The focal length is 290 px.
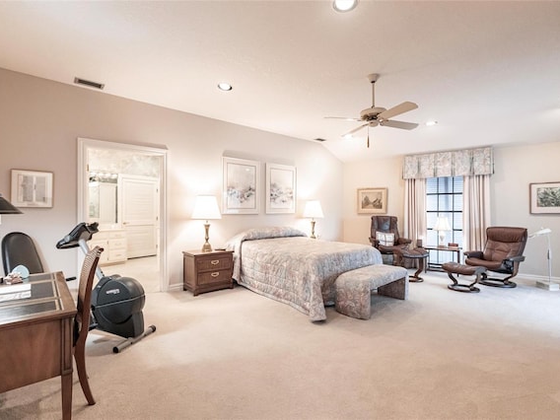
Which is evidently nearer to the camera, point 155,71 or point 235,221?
point 155,71

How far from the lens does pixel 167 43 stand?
8.99 ft

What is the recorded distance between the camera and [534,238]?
511 centimetres

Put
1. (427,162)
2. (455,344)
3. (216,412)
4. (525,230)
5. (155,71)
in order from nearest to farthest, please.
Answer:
(216,412) → (455,344) → (155,71) → (525,230) → (427,162)

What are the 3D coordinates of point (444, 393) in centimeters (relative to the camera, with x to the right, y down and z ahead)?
(113, 127, 197)

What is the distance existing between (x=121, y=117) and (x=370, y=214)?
552 centimetres

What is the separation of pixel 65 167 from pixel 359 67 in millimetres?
3706

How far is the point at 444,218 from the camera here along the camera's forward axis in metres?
5.50

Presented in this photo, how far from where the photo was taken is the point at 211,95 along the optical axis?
401 cm

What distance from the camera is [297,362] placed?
7.95ft

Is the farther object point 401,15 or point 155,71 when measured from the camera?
point 155,71

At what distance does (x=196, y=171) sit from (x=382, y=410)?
4.12 meters

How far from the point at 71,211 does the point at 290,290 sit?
2.93 meters

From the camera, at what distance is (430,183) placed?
6343 mm

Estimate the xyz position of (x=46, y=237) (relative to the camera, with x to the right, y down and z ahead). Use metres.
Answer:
(-2.79, 0.32, 3.60)

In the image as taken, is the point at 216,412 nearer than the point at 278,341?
Yes

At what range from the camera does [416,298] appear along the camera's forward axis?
4.15 m

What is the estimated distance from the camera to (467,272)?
4420mm

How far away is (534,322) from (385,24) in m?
3.52

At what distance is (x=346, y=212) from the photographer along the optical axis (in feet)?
24.7

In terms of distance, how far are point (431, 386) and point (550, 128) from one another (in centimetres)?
495

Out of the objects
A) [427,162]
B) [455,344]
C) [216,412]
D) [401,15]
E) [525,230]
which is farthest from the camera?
[427,162]

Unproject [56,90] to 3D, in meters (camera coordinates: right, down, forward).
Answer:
(-2.71, -1.46, 3.65)
